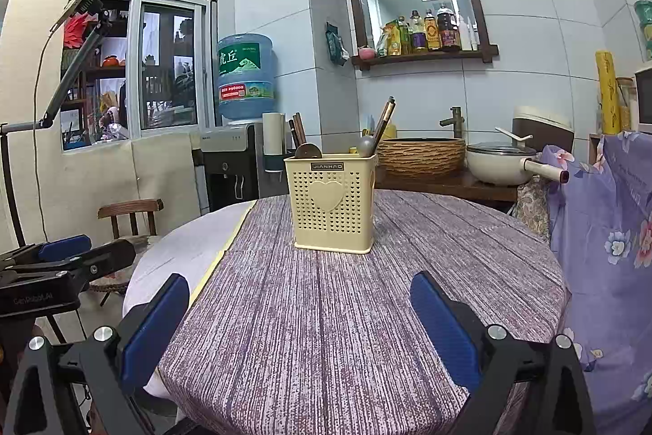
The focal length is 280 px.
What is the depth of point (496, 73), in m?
0.96
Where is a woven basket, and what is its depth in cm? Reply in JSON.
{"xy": [404, 157], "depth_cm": 95.1}
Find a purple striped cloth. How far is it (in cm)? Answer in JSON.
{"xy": [304, 354], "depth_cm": 23.0}
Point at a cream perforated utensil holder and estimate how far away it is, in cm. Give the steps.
Position in the image: (332, 190)
Edges: (290, 200), (372, 204)
Apparent size = √((372 − 290)² + (204 − 200)²) = 82 px
Actual size ≈ 13.3 cm
Depth = focal length × actual size / apparent size = 280 × 13.3 / 82 = 45.4 cm
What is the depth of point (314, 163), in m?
0.43
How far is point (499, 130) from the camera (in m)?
0.78
